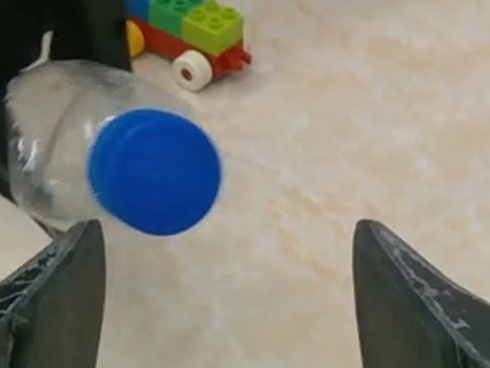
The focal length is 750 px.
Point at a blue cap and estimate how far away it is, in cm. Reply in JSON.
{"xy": [150, 158], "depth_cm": 17.9}
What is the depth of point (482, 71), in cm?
57.0
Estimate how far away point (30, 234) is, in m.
0.434
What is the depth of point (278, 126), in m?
0.513
